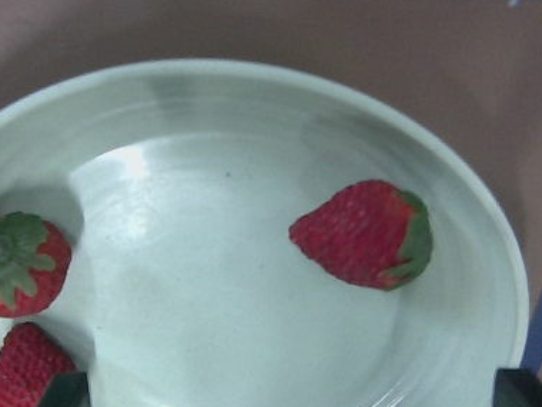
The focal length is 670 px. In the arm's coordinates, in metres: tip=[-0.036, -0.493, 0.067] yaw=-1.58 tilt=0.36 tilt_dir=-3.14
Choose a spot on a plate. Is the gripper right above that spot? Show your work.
Plate: at (274, 399)
Spot straight below the gripper: (281, 244)
Error right in the picture ≈ -0.002 m
Error up in the picture ≈ -0.071 m
Picture right, in the arm's axes = (cos(yaw), sin(yaw)) = (cos(-1.58), sin(-1.58)) = (-0.009, -1.000)
Picture up, in the arm's axes = (-sin(yaw), cos(yaw)) = (1.000, -0.009)
Move = error right · picture right + error up · picture up = -0.002 · (-0.009, -1.000) + (-0.071) · (1.000, -0.009) = (-0.071, 0.003) m
Target = tip + move = (-0.036, -0.493) + (-0.071, 0.003) = (-0.107, -0.490) m
Distance to move = √((-0.071)² + 0.003²) = 0.071 m
Lined up (within 0.02 m)? 0.071 ≥ 0.02, so no
